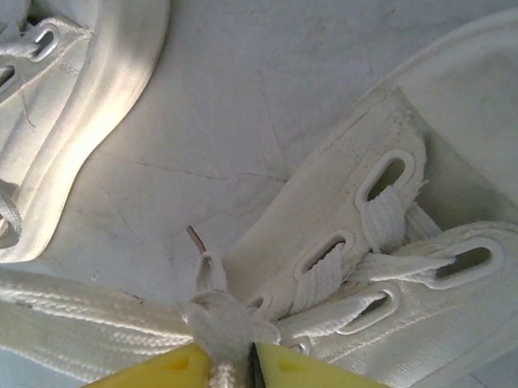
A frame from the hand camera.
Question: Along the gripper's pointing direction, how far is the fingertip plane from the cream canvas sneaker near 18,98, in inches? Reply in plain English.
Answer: Estimated 6.4 inches.

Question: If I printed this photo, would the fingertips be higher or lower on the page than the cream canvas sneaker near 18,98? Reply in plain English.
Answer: The fingertips are lower in the photo.

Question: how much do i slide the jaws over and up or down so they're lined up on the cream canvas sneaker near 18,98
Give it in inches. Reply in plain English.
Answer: The offset is 4.6 inches left and 1.1 inches up.

